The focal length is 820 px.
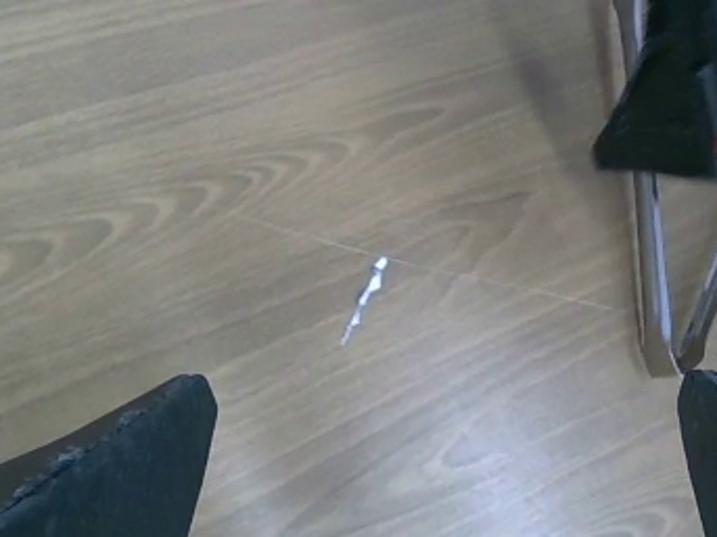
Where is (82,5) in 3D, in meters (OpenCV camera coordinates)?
(-0.129, -0.124, 0.405)

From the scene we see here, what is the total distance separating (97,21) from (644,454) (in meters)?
0.342

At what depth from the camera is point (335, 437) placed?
0.374m

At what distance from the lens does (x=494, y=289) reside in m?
0.408

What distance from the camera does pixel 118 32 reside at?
0.404 metres

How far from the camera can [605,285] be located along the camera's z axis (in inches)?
16.58

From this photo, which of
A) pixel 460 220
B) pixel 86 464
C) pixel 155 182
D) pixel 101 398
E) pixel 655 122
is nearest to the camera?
pixel 86 464

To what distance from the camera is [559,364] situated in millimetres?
404

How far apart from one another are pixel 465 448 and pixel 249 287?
4.97 inches

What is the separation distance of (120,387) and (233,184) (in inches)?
4.16

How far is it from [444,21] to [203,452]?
13.59 inches

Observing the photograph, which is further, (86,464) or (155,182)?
(155,182)

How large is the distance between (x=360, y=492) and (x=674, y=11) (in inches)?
9.54

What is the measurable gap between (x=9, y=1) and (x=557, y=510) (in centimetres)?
35.1

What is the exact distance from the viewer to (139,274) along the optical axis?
0.376 m

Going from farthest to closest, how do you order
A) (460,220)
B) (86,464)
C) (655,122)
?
(460,220) > (655,122) > (86,464)

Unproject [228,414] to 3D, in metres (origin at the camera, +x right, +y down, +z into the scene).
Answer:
(-0.056, 0.065, 0.368)

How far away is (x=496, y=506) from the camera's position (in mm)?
380

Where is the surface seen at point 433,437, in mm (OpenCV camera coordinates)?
(36, 80, 382)

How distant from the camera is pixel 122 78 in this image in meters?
0.398

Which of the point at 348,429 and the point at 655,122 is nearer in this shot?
the point at 655,122

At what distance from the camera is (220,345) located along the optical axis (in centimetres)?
37.5

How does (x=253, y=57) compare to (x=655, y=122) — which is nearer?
(x=655, y=122)
